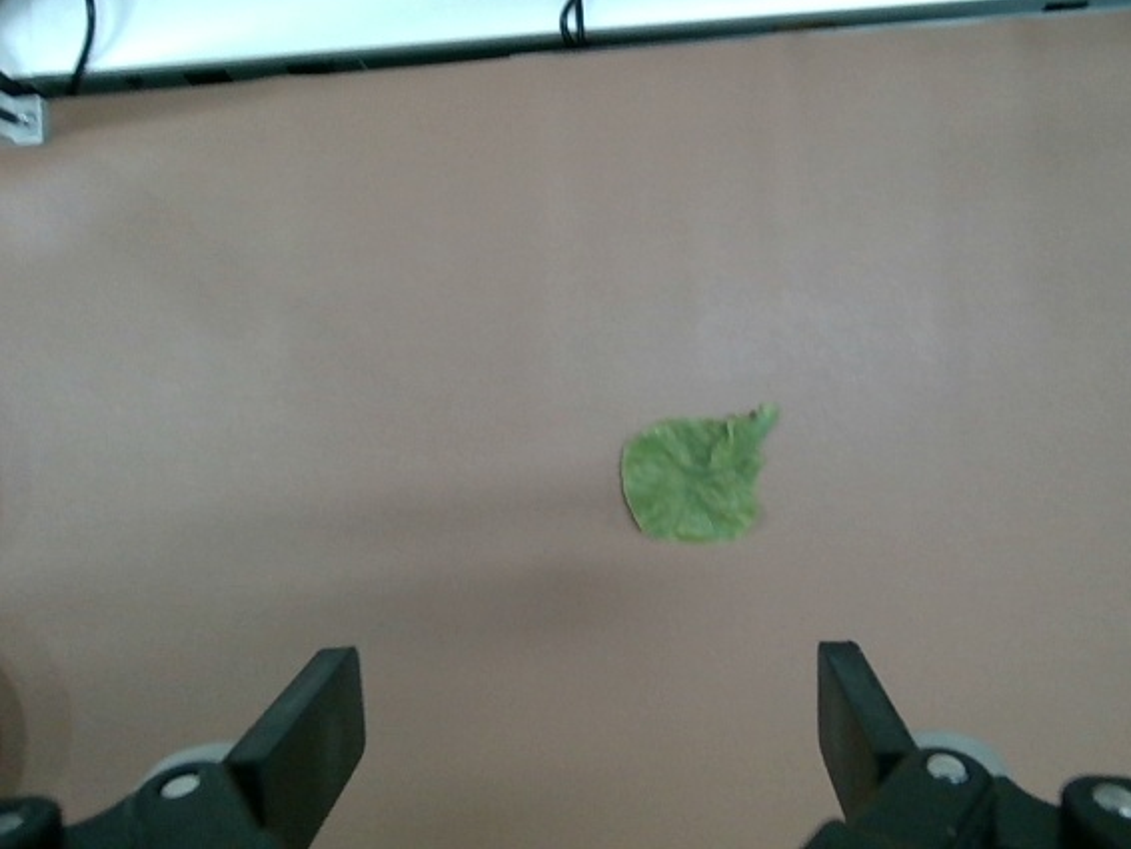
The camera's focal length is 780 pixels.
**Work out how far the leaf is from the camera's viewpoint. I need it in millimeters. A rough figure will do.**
635 mm

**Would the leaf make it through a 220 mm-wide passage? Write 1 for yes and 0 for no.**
1

